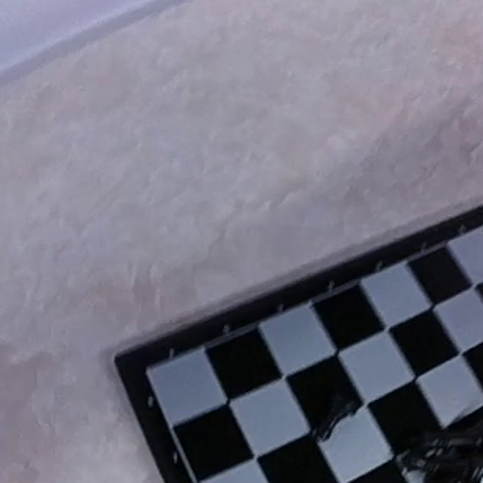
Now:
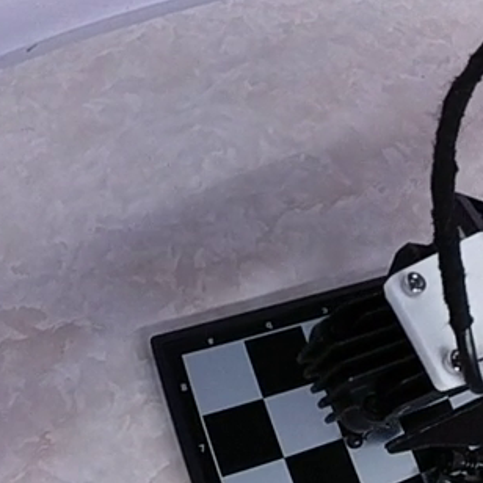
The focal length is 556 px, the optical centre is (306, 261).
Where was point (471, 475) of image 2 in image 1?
[445, 454]
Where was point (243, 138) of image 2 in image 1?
[187, 148]
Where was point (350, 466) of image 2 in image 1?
[321, 459]
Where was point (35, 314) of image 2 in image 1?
[6, 349]
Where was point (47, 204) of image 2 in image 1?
[6, 241]
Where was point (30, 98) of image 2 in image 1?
out of view
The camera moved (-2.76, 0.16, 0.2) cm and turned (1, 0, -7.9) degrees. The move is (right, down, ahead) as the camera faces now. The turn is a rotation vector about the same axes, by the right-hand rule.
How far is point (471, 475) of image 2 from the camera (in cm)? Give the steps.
Match in image 1: (445, 454)
Lens distortion: too large to triangulate
Depth: about 26.2 cm
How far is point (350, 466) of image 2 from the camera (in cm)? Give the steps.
Match in image 1: (321, 459)
Lens distortion: too large to triangulate
Depth: about 26.1 cm
